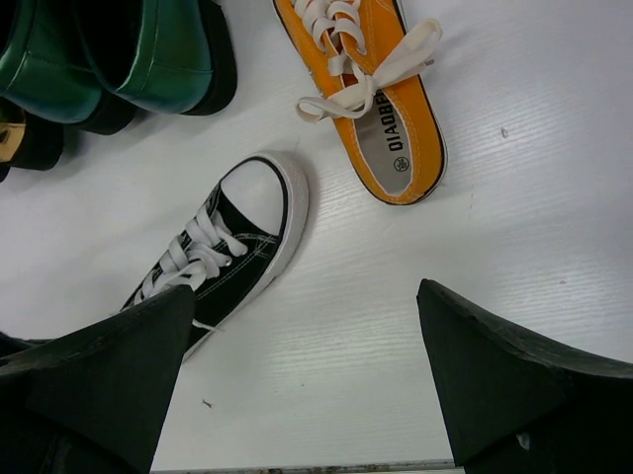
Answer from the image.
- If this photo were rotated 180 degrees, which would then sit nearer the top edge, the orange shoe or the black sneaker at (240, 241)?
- The black sneaker
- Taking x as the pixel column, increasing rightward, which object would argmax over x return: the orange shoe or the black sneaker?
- The orange shoe
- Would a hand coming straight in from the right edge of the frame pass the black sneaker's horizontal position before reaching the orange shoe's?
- No
